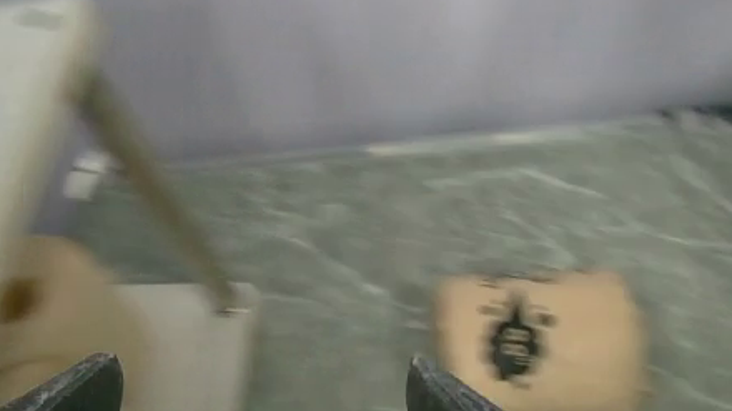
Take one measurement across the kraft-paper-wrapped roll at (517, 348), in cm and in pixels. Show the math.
Physical span ~ 13.3 cm
Endpoints: (440, 351), (646, 345)
Span in pixels = sqrt((646 - 440)**2 + (351 - 345)**2) = 206 px
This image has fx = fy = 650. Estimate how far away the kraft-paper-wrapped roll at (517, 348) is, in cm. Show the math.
Depth = focal length * physical span / span in pixels = 650 * 13.3 / 206 = 42.0 cm
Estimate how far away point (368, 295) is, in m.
0.60
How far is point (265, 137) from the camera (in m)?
0.75
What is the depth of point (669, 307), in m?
0.52
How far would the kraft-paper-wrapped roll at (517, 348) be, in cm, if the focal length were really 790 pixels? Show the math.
Depth = focal length * physical span / span in pixels = 790 * 13.3 / 206 = 51.0 cm
